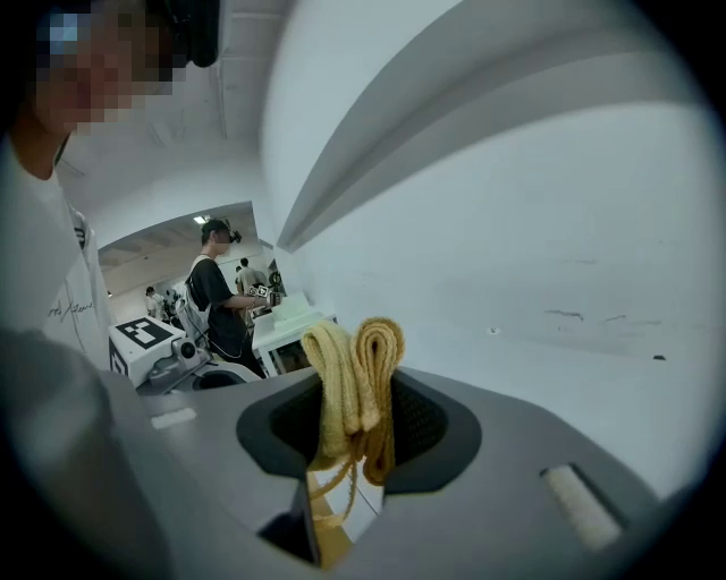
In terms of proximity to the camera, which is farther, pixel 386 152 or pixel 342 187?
pixel 342 187

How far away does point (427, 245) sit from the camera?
0.448m

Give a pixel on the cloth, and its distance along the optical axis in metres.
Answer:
[357,375], 0.083 metres

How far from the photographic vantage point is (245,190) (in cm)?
175.9

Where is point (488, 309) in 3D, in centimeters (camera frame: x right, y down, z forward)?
(29.2, 5.7, 34.3)

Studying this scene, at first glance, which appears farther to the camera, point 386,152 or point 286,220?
point 286,220

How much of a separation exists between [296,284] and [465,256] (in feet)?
6.882

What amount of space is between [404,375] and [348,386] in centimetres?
3.1

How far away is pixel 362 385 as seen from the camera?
0.271 ft

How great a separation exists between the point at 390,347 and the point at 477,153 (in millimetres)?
413

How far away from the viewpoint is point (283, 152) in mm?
803

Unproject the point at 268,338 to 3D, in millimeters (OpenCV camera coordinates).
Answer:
(-644, 363, 1058)

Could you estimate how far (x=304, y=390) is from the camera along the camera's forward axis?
7.2 centimetres

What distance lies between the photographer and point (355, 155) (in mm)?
510

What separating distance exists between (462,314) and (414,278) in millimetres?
179

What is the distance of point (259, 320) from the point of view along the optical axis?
1525 mm

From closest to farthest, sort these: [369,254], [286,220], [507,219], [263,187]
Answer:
[507,219] < [369,254] < [286,220] < [263,187]

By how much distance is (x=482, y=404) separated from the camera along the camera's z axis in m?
0.054
